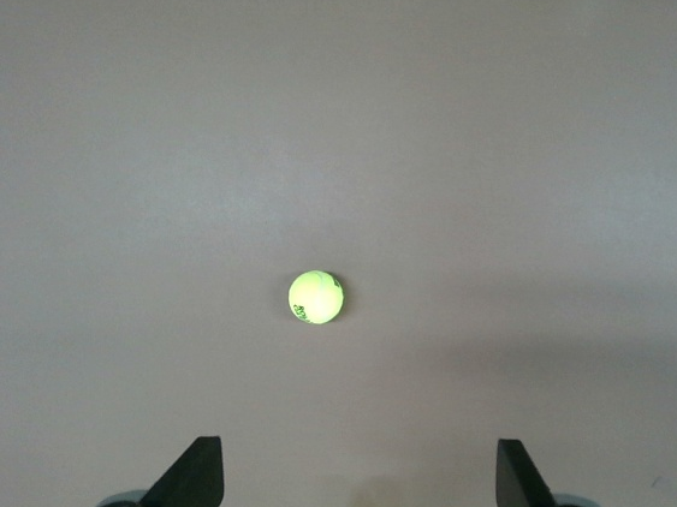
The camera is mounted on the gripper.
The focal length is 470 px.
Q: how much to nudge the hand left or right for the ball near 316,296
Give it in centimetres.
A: Left 7.9cm
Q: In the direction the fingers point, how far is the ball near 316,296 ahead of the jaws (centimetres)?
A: Approx. 41.9cm
